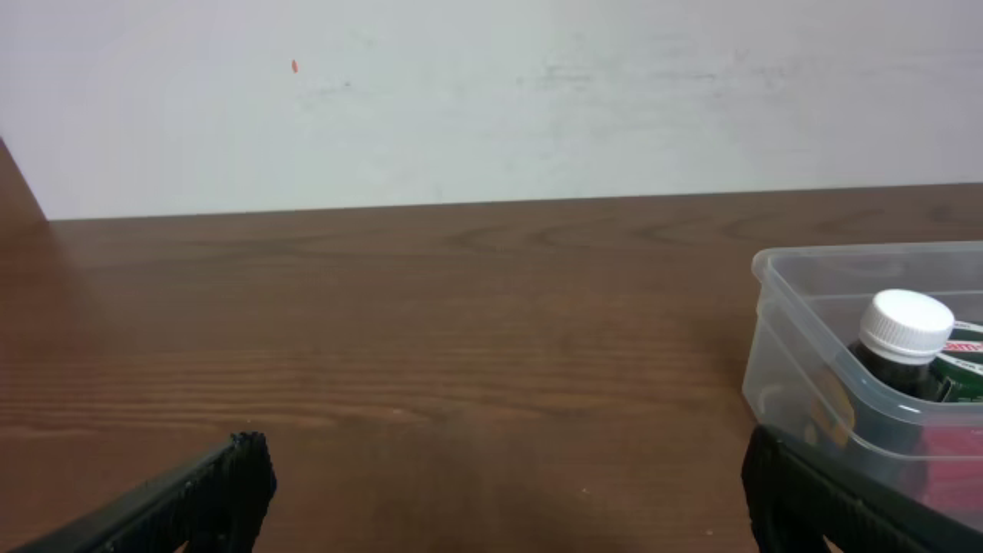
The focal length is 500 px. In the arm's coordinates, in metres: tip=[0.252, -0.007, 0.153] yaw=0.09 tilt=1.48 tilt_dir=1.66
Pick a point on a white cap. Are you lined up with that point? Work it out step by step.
White cap: pixel (906, 323)
Going straight down, the gripper lands: below the image
Gap right in the image ~ 0.173 m
Gap up in the image ~ 0.105 m
Image right, in the arm's axes = (cos(yaw), sin(yaw)) = (cos(0.09), sin(0.09)) = (0.996, 0.090)
Image up, in the arm's axes = (-sin(yaw), cos(yaw)) = (-0.090, 0.996)
Move = gap right * image right + gap up * image up = 0.173 * (0.996, 0.090) + 0.105 * (-0.090, 0.996) = (0.163, 0.120) m
Goal = tip + move = (0.252, -0.007) + (0.163, 0.120) = (0.415, 0.113) m
Length of the move = sqrt(0.163**2 + 0.120**2) = 0.202 m
Lined up (within 0.02 m)? 0.202 >= 0.02, so no
